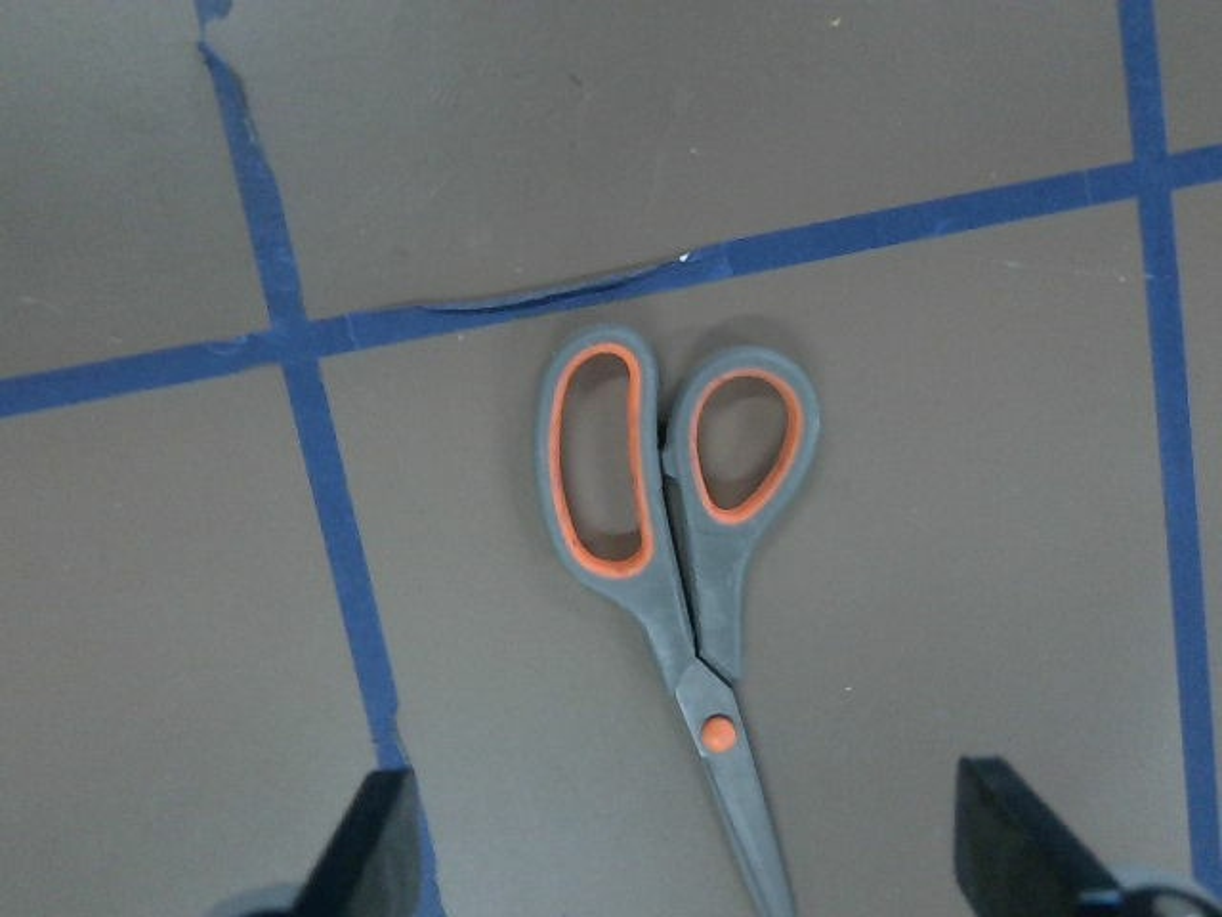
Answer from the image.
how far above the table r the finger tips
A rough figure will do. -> 0.10 metres
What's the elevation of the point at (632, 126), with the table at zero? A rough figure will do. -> 0.00 metres
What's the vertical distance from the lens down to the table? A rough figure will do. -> 0.24 metres
